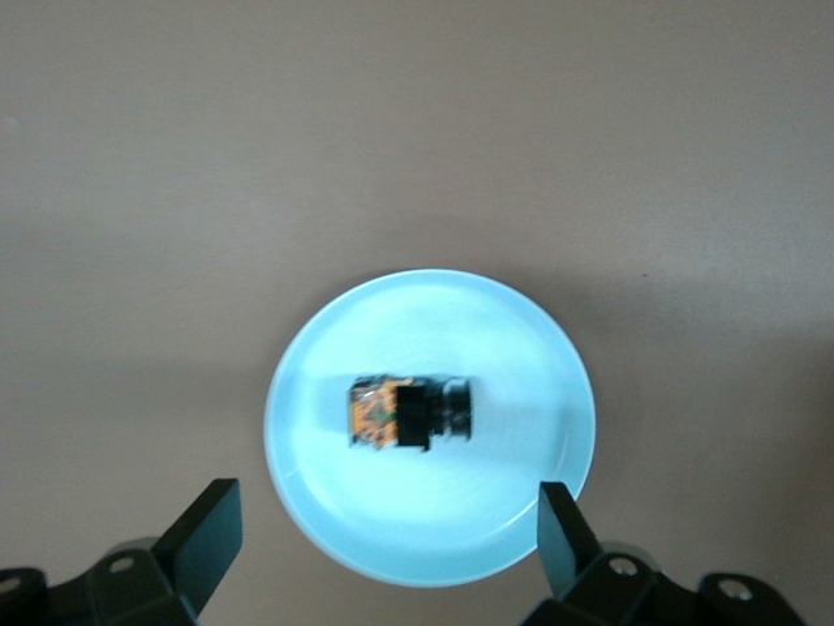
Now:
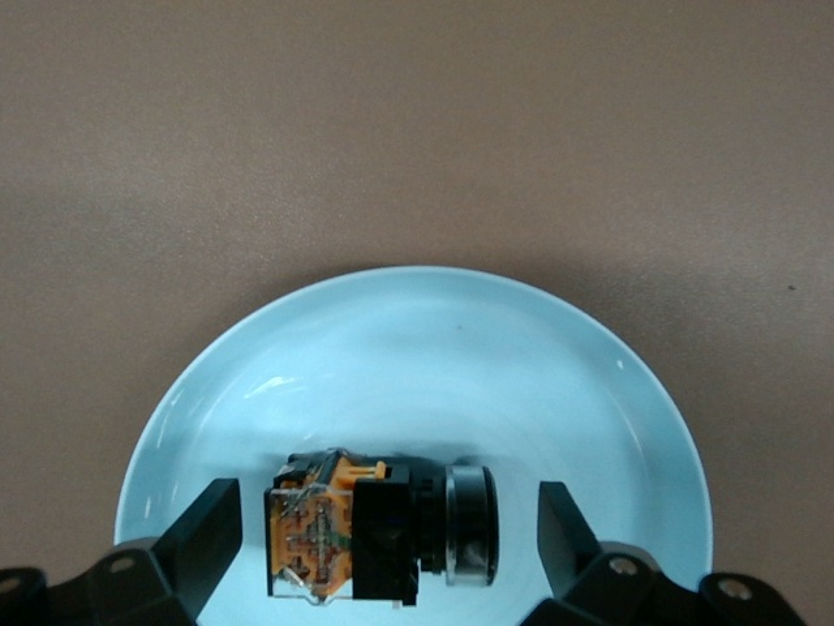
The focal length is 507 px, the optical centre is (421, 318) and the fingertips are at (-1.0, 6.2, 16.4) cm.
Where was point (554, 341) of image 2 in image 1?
[505, 309]
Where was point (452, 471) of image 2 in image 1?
[448, 382]
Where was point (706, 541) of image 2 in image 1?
[592, 422]
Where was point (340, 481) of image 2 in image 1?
[388, 386]
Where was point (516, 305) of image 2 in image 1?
[482, 290]
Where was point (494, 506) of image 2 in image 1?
[470, 400]
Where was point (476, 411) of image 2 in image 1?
[461, 350]
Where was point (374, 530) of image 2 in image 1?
[408, 409]
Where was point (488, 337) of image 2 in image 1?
[467, 308]
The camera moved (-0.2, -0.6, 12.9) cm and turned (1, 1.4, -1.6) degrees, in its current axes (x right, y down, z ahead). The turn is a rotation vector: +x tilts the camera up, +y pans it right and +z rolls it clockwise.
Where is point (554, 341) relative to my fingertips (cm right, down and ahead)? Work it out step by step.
Match in image 1: (505, 309)
Lens distortion: small
Corrected for the turn = (505, 309) rotated by (-1, -1.4, 1.6) degrees = (492, 320)
Shift in x = 492 - 554 = -62 px
Pixels from centre = 492 - 421 = 71 px
Depth = (focal length * move right - pixels from centre * move ahead) / shift = (507 * (-0.2) - 71 * 12.9) / (-62) = (-101.4 - 915.9) / (-62) = -1017.3 / (-62) = 16.4 cm
Right of the camera = (x - centre x) * depth / focal length = (554 - 421) * 16.4 / 507 = 4.3 cm
Down from the camera = (y - centre y) * depth / focal length = (341 - 318) * 16.4 / 507 = 0.7 cm
From the fingertips = (right, down, depth) - fingertips = (4.3, 0.7, 16.4) - (-1.0, 6.2, 16.4) = (5.3, -5.5, 0.0) cm
Between the fingers? no
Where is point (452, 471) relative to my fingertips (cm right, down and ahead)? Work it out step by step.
Match in image 1: (448, 382)
Lens distortion: small
Corrected for the turn = (448, 382) rotated by (-1, -1.4, 1.6) degrees = (434, 392)
Shift in y = 392 - 471 = -79 px
Pixels from centre = 392 - 318 = 74 px
Depth = (focal length * move down - pixels from centre * move ahead) / shift = (507 * (-0.6) - 74 * 12.9) / (-79) = (-304.2 - 954.6) / (-79) = -1258.8 / (-79) = 15.9 cm
Right of the camera = (x - centre x) * depth / focal length = (452 - 421) * 15.9 / 507 = 1.0 cm
Down from the camera = (y - centre y) * depth / focal length = (471 - 318) * 15.9 / 507 = 4.8 cm
From the fingertips = (right, down, depth) - fingertips = (1.0, 4.8, 15.9) - (-1.0, 6.2, 16.4) = (2.0, -1.4, -0.5) cm
Between the fingers? maybe
